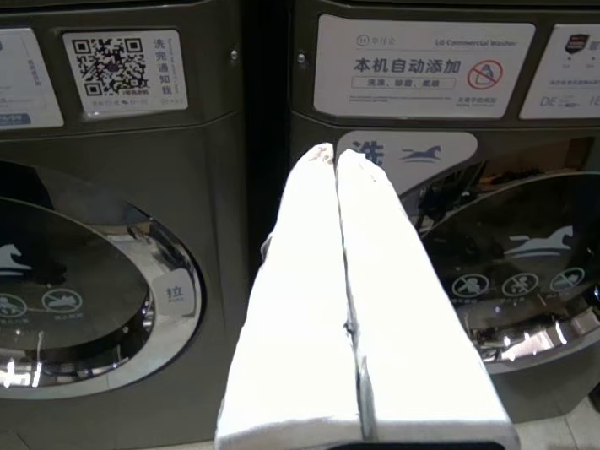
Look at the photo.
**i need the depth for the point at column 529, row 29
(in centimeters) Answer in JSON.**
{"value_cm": 48.7}

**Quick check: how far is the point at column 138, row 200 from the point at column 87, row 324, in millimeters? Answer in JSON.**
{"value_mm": 291}

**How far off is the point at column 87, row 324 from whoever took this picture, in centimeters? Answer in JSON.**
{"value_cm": 81.5}

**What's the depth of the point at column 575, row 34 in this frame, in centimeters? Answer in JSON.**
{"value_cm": 49.3}

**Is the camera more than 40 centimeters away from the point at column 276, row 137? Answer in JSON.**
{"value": true}

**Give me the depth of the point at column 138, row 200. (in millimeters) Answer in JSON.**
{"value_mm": 624}

